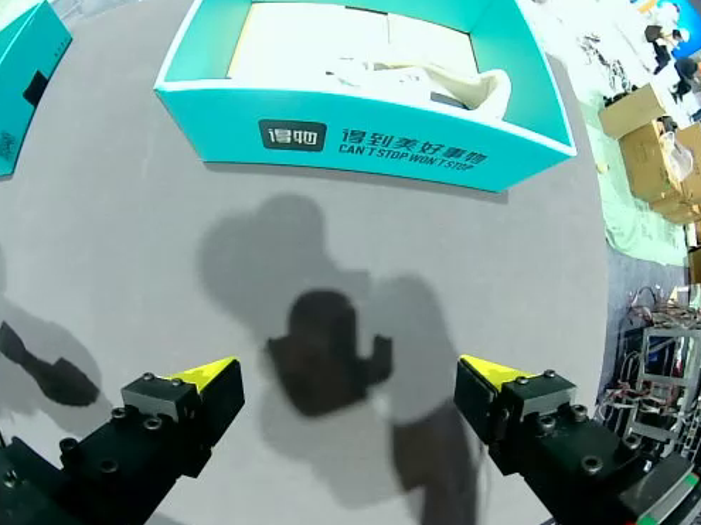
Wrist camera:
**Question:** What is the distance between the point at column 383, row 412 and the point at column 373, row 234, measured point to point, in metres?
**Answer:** 0.198 m.

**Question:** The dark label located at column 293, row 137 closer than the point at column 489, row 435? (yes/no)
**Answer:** No.

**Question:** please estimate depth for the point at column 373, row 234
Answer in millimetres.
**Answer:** 318 mm.

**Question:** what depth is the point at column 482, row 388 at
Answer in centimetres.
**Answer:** 9.0 cm.

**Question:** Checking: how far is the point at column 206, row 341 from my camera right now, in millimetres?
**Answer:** 280 mm.

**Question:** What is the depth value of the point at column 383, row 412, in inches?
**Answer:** 11.9 in.

